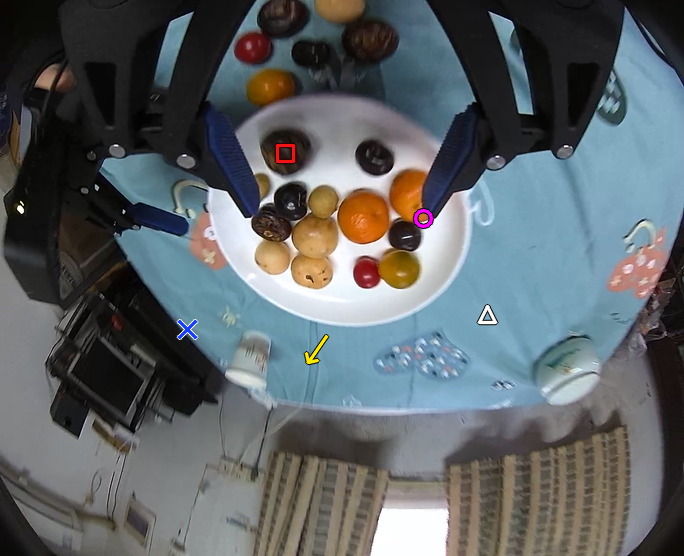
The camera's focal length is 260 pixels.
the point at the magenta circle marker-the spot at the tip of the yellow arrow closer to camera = point at the magenta circle marker
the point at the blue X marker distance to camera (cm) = 44.7
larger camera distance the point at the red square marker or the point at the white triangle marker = point at the white triangle marker
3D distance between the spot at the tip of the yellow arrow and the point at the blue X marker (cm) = 24.8
